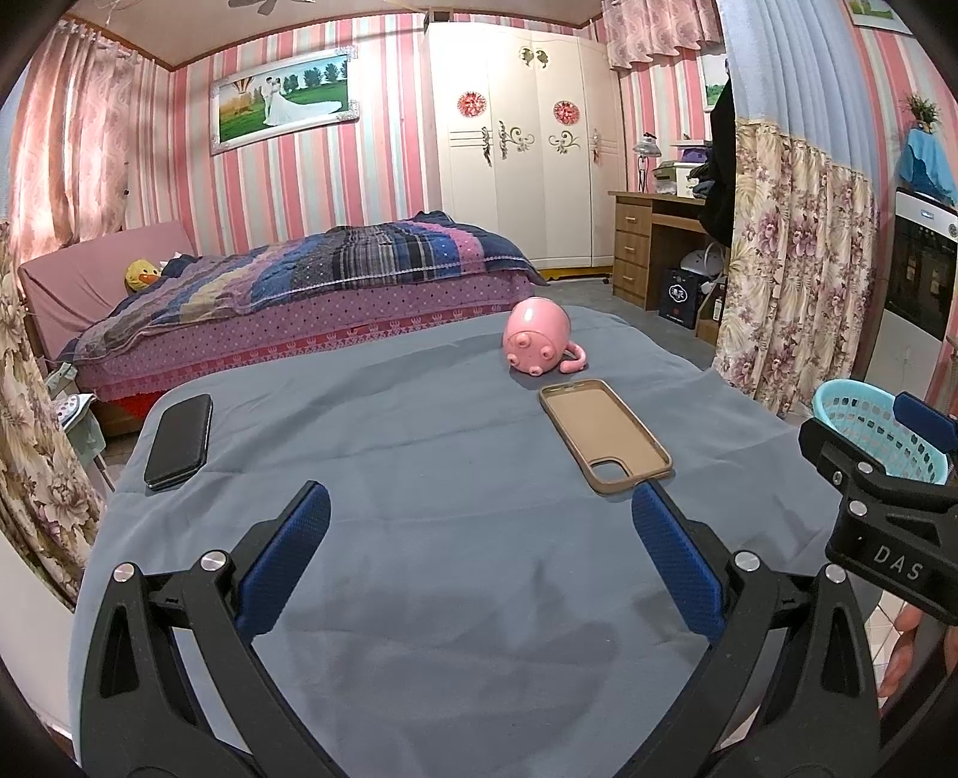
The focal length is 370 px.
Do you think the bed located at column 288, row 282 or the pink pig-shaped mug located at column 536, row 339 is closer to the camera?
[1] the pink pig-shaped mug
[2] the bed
1
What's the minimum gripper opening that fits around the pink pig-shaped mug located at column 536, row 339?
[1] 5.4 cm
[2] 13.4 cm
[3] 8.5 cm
3
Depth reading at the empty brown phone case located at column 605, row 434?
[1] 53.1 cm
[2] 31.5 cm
2
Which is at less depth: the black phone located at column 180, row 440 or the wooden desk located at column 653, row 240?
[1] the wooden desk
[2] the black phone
2
